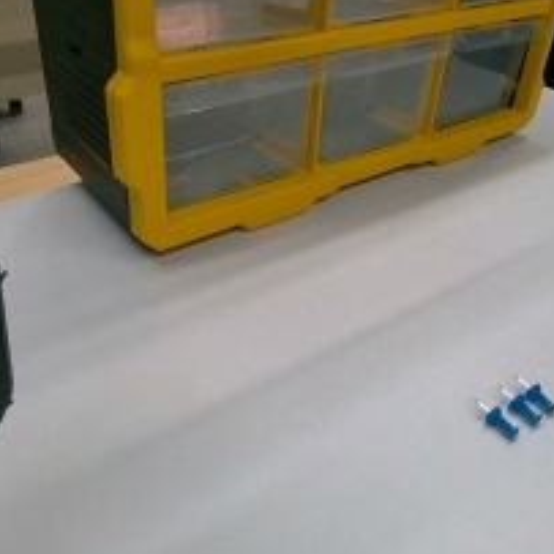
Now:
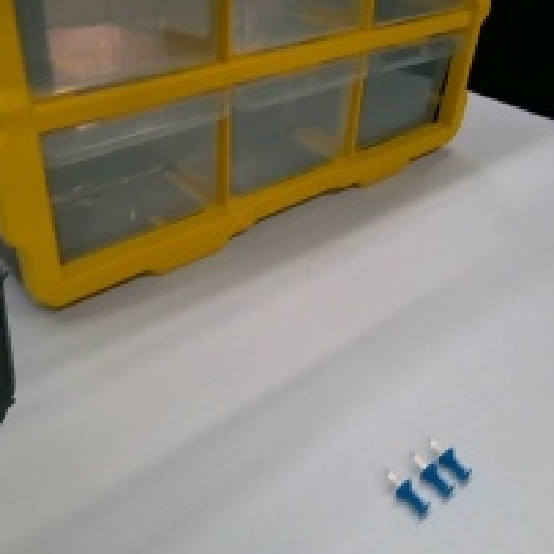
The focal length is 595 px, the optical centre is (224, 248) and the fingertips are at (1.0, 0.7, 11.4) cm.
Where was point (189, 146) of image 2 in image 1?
[278, 117]
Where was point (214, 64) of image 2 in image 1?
[313, 32]
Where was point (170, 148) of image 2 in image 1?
[259, 120]
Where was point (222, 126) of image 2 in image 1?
[316, 93]
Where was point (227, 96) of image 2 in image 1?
[323, 64]
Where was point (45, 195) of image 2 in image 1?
[161, 142]
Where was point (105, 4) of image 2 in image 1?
out of view
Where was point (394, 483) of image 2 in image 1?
[484, 410]
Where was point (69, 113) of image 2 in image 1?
[189, 66]
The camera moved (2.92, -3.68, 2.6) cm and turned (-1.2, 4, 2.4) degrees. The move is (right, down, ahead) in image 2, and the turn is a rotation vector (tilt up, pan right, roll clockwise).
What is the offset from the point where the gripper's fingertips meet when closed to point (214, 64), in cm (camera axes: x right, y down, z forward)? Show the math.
Same point in image 1: (313, 32)
Lens distortion: small
With the camera's turn undone = (313, 32) rotated by (1.2, -4, -2.4) degrees = (262, 17)
Disparity in x = 262 − 214 = 48 px
Pixels from centre = 262 − 224 = 38 px
Depth = (focal length × move right − pixels from centre × move ahead) / disparity = (595 × 2.92 − 38 × 2.6) / 48 = (1737.4 − 98.8) / 48 = 1638.6 / 48 = 34.1 cm
Right of the camera = (x − centre x) × depth / focal length = (214 − 224) × 34.1 / 595 = -0.6 cm
Down from the camera = (y − centre y) × depth / focal length = (64 − 248) × 34.1 / 595 = -10.5 cm
From the fingertips = (right, down, depth) − fingertips = (-0.6, -10.5, 34.1) − (1.0, 0.7, 11.4) = (-1.6, -11.2, 22.7) cm
Is that point where the fingertips would close? no
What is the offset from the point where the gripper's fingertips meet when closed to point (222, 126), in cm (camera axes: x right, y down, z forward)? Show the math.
Same point in image 1: (316, 93)
Lens distortion: small
With the camera's turn undone = (316, 93) rotated by (1.2, -4, -2.4) degrees = (267, 78)
Disparity in y = 78 − 126 = -48 px
Pixels from centre = 78 − 248 = -170 px
Depth = (focal length × move down − pixels from centre × move ahead) / disparity = (595 × (-3.68) − (-170) × 2.6) / (-48) = (-2189.6 − (-442)) / (-48) = -1747.6 / (-48) = 36.4 cm
Right of the camera = (x − centre x) × depth / focal length = (222 − 224) × 36.4 / 595 = -0.1 cm
Down from the camera = (y − centre y) × depth / focal length = (126 − 248) × 36.4 / 595 = -7.5 cm
From the fingertips = (right, down, depth) − fingertips = (-0.1, -7.5, 36.4) − (1.0, 0.7, 11.4) = (-1.1, -8.2, 25.0) cm
Is that point where the fingertips would close? no
